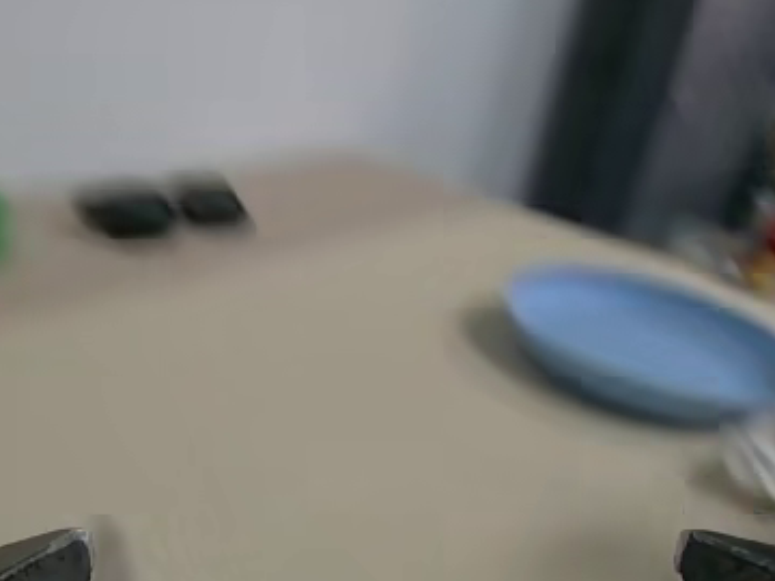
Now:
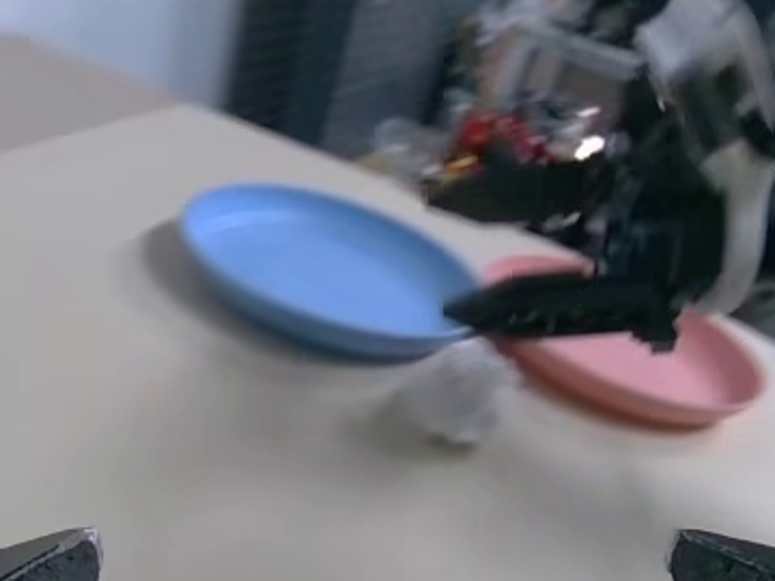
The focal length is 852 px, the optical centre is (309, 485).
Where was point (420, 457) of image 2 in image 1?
[742, 517]
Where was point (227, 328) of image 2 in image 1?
[544, 390]
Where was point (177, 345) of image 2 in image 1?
[498, 401]
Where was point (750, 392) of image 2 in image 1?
out of view
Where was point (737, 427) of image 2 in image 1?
out of view
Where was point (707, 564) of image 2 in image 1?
on the gripper
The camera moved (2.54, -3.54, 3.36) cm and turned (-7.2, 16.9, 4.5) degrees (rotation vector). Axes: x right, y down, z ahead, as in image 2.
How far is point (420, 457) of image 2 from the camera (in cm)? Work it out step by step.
Match in image 1: (742, 517)
Lens distortion: small
Corrected for the turn = (742, 517) rotated by (7.2, -16.9, -4.5) degrees = (458, 389)
Shift in y = 389 - 457 = -68 px
Pixels from centre = 389 - 485 = -96 px
Depth = (focal length * move down - pixels from centre * move ahead) / shift = (852 * (-3.54) - (-96) * 3.36) / (-68) = (-3016.08 - (-322.56)) / (-68) = -2693.52 / (-68) = 39.6 cm
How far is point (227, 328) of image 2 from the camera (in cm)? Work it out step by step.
Match in image 1: (544, 390)
Lens distortion: small
Corrected for the turn = (544, 390) rotated by (7.2, -16.9, -4.5) degrees = (277, 276)
Shift in y = 276 - 328 = -52 px
Pixels from centre = 276 - 485 = -209 px
Depth = (focal length * move down - pixels from centre * move ahead) / shift = (852 * (-3.54) - (-209) * 3.36) / (-52) = (-3016.08 - (-702.24)) / (-52) = -2313.84 / (-52) = 44.5 cm
